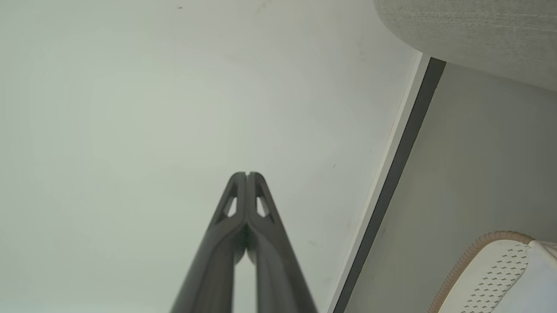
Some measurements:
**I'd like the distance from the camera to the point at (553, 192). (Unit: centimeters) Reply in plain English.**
The photo places the point at (553, 192) at a depth of 44.6 centimeters.

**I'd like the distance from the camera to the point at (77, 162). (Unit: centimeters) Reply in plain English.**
The photo places the point at (77, 162) at a depth of 63.3 centimeters.

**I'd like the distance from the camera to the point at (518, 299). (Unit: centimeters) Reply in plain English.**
The photo places the point at (518, 299) at a depth of 43.2 centimeters.

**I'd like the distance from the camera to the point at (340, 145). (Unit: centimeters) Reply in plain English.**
The photo places the point at (340, 145) at a depth of 73.3 centimeters.

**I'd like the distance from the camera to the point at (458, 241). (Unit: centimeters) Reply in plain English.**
The photo places the point at (458, 241) at a depth of 61.1 centimeters.

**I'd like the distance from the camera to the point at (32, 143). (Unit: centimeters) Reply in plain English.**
The photo places the point at (32, 143) at a depth of 59.1 centimeters.

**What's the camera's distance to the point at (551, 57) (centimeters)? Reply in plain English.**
The range from the camera to the point at (551, 57) is 18.4 centimeters.

